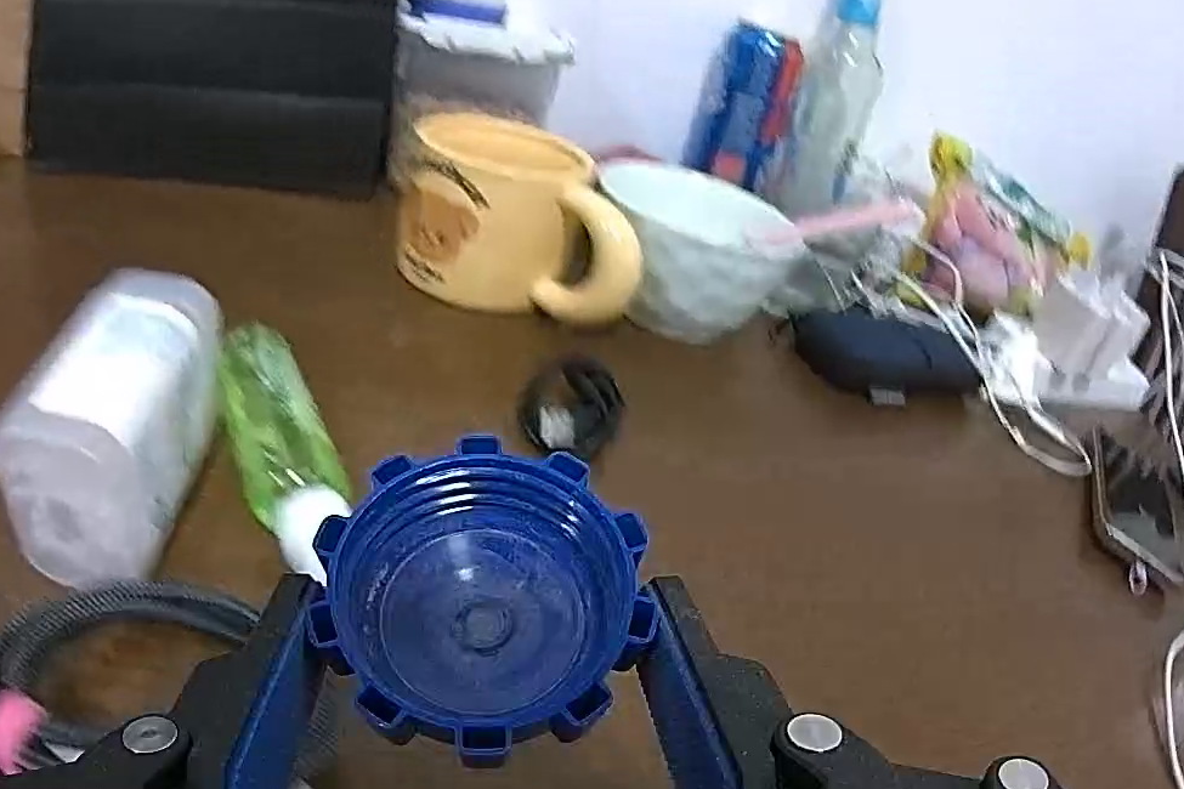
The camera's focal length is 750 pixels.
1. Can I get the width of the blue ribbed lid at (482, 603)?
A. 4.7 centimetres
B. 6.6 centimetres
A.
2. Say the depth of the blue ribbed lid at (482, 603).
A. 5.6 centimetres
B. 3.0 centimetres
C. 10.6 centimetres
C.
